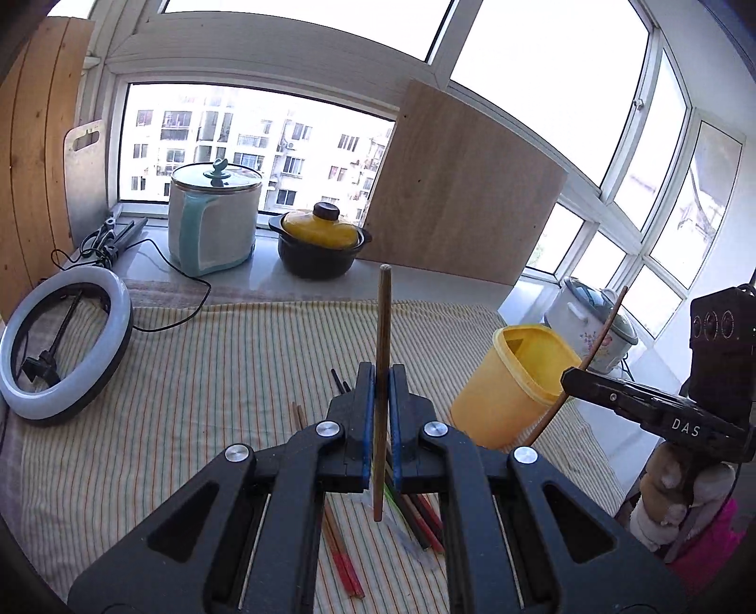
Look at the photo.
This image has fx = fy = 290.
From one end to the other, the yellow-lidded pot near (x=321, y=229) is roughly 13.9 centimeters.
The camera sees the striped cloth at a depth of 27.2 centimeters.
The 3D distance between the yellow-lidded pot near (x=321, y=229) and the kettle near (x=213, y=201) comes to 19.3 centimeters.
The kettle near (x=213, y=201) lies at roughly 35.2 centimeters from the camera.
